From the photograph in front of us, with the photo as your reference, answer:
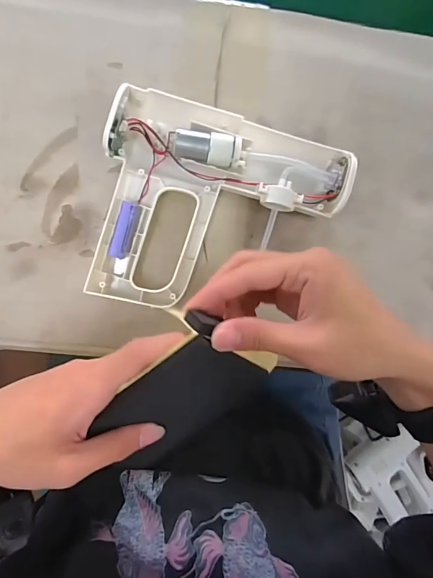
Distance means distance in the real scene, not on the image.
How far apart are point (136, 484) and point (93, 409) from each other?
0.21 meters

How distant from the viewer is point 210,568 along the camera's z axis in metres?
0.34

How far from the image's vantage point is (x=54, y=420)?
217mm

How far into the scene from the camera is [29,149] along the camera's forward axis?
13.73 inches

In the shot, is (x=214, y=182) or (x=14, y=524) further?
(x=214, y=182)

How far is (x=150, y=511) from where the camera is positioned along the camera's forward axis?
37.6 centimetres

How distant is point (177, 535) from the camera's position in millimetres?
355

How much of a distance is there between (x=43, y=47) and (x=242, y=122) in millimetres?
190

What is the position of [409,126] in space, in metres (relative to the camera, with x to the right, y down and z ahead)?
(0.197, -0.165, 0.391)

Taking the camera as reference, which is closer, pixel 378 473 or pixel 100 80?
pixel 100 80

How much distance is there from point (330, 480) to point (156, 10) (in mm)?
568

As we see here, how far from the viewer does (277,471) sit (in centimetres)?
45.5

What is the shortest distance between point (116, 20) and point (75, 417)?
0.35 m

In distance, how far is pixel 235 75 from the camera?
0.36 meters

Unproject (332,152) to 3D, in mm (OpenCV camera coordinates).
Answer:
(107, -125, 354)

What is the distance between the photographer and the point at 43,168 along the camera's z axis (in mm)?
351

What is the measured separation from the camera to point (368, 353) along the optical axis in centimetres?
22.3

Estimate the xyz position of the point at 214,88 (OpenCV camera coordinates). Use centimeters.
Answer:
(-0.2, -18.8, 36.4)

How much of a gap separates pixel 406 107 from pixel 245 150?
0.18 metres

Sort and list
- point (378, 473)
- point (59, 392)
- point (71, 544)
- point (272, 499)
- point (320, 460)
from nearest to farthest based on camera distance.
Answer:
point (59, 392) → point (71, 544) → point (272, 499) → point (320, 460) → point (378, 473)

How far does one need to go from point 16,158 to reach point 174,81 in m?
0.16

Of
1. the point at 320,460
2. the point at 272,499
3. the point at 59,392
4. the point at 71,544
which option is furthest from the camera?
the point at 320,460

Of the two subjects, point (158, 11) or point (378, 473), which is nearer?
point (158, 11)
